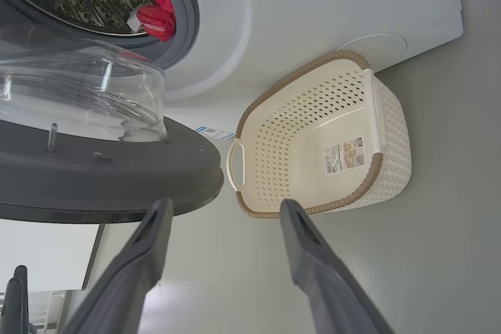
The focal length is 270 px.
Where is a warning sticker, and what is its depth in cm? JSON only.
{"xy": [342, 153], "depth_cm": 48.9}
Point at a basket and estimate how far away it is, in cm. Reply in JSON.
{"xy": [322, 133], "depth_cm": 53.5}
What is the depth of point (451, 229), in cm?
34.1
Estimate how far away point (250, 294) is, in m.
0.638
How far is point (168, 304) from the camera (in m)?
1.015
